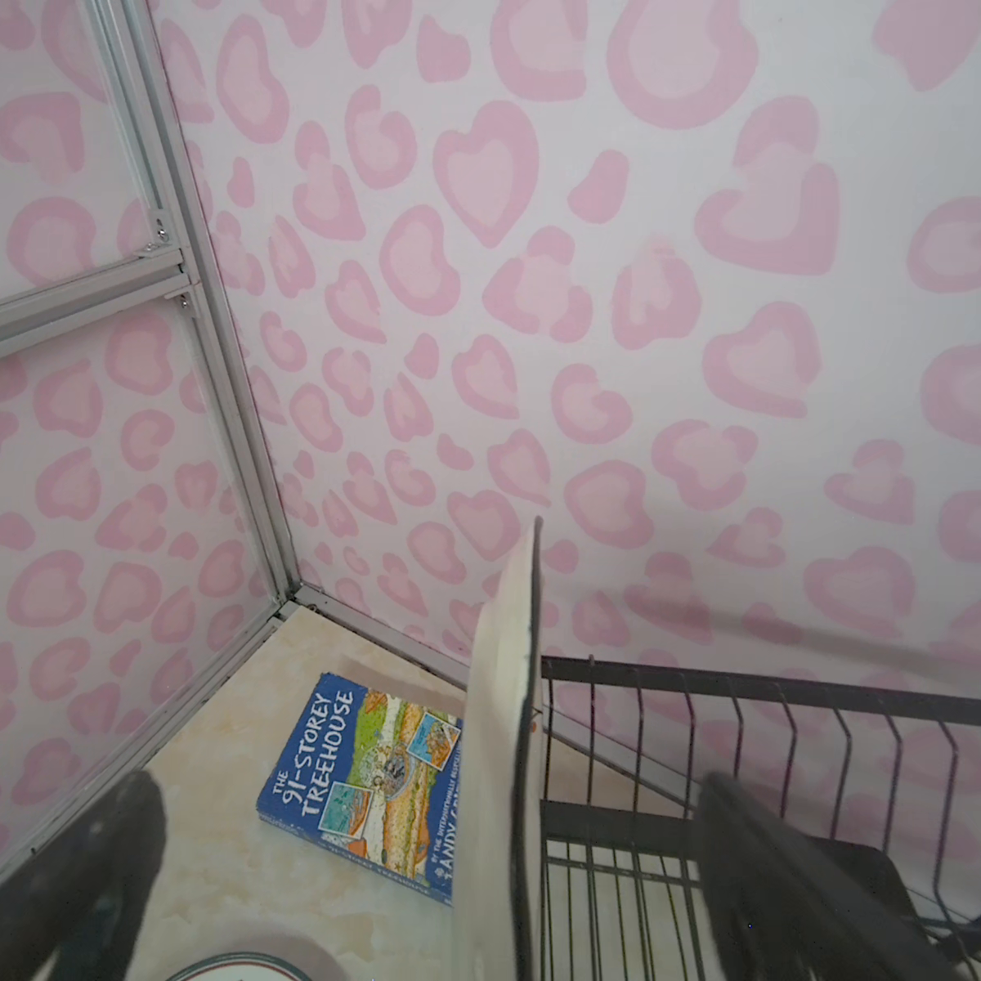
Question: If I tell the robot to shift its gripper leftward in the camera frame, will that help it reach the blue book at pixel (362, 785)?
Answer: yes

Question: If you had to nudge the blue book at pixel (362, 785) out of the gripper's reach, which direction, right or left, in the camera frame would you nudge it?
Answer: left

